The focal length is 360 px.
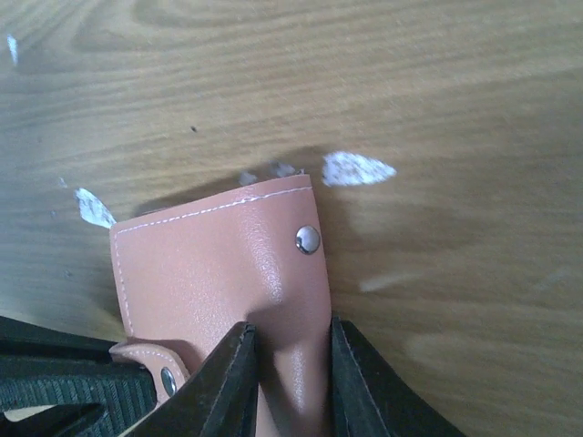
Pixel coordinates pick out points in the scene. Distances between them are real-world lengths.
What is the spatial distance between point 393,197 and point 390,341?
0.037 m

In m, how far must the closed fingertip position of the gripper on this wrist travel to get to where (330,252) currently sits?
0.026

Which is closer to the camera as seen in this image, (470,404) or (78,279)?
(470,404)

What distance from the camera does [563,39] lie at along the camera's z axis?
6.7 centimetres

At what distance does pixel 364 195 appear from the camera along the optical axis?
0.089 metres

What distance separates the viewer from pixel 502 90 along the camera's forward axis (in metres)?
0.072

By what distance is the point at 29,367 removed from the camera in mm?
104

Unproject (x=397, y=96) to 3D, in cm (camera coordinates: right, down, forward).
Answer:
(2.4, -2.9, 8.2)

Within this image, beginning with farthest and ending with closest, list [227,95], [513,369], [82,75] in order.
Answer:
[82,75] > [227,95] > [513,369]

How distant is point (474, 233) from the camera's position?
0.078 m

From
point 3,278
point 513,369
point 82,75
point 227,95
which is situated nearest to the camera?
point 513,369

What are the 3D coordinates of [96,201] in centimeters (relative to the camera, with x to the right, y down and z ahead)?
(-8.0, -0.7, 14.3)

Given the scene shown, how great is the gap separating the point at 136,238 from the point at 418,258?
84mm

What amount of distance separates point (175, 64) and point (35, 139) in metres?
0.091

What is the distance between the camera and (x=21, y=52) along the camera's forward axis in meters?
0.156

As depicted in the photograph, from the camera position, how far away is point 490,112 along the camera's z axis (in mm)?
74

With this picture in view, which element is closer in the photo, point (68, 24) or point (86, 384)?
point (86, 384)

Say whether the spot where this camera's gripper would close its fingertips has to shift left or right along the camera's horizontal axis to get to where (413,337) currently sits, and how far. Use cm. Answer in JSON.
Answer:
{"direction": "right", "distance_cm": 2.9}

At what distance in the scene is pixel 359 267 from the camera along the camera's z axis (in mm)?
92

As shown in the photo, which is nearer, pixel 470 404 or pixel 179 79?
pixel 470 404

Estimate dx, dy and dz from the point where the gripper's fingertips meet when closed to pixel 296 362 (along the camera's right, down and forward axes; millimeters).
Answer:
(0, 1, -11)

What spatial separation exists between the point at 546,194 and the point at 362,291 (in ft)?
0.151

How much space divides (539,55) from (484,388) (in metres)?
0.072

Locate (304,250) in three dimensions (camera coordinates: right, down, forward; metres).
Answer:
(0.003, 0.007, 0.084)

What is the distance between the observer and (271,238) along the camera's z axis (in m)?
0.084

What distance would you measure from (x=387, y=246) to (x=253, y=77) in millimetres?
59

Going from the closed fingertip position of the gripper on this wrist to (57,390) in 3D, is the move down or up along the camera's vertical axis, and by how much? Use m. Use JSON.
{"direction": "down", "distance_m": 0.018}
